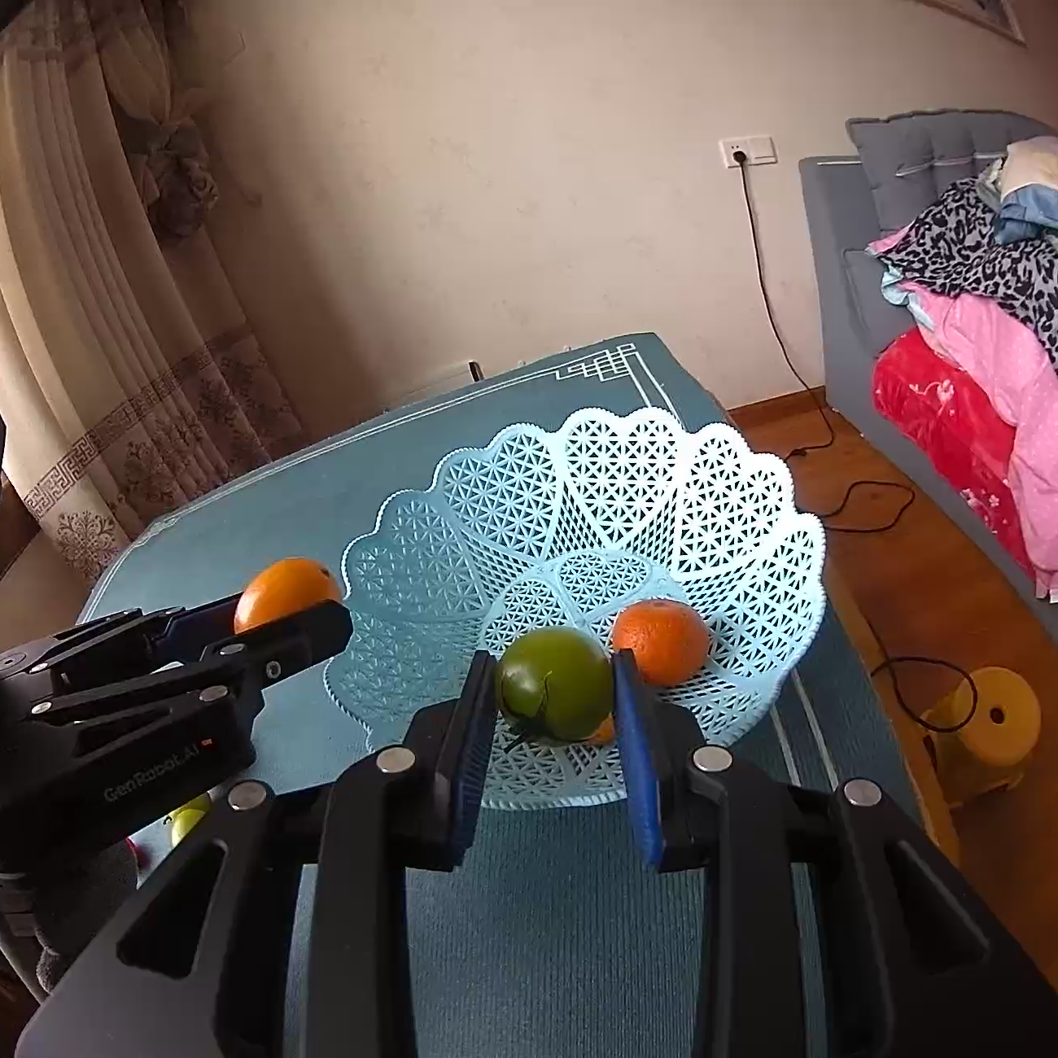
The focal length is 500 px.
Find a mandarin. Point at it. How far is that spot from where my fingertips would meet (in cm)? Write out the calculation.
Where the fingertips would meet: pixel (557, 674), depth ≈ 12.9 cm
Mandarin: pixel (661, 644), depth ≈ 18.0 cm
Forward = object depth - fingertip depth = 18.0 - 12.9 = 5.1 cm
Right of the fingertips ≈ 3.9 cm
Down from the fingertips ≈ 0.3 cm
Total distance = √(forward² + right² + down²) = √(5.1² + 3.9² + 0.3²) = 6.4 cm
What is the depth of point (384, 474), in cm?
43.1
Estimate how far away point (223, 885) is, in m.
0.04
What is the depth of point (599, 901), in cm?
14.4
